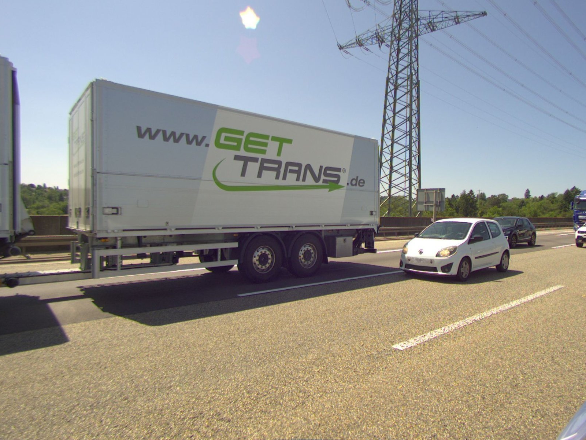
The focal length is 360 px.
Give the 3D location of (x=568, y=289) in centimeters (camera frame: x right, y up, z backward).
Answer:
(569, -138, -726)

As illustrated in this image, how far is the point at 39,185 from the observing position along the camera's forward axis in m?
5.66

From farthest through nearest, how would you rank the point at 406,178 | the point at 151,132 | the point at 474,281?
1. the point at 406,178
2. the point at 474,281
3. the point at 151,132

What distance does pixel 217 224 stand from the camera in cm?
740

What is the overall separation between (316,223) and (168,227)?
11.9 ft

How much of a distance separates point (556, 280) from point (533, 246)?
1094cm

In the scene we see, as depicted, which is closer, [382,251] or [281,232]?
[281,232]

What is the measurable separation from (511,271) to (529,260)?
317 cm

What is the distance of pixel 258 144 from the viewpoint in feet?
26.2

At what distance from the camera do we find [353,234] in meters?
10.9

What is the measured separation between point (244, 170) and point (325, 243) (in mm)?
3399

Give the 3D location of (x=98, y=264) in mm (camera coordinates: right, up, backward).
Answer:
(-3672, -814, -7080)

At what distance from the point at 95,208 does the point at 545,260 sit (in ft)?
44.5

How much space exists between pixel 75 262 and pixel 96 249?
190cm

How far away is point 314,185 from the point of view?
9.01 meters

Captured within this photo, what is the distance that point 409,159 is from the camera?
61495 millimetres

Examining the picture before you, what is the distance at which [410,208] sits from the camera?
61080mm

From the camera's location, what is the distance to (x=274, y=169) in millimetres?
8234

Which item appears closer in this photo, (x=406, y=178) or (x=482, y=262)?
(x=482, y=262)

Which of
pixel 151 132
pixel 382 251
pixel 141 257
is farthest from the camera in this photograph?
pixel 382 251

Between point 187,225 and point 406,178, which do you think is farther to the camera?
point 406,178

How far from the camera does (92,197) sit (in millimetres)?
6094

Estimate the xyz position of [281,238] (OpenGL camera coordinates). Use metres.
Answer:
(-0.27, -0.44, -9.05)
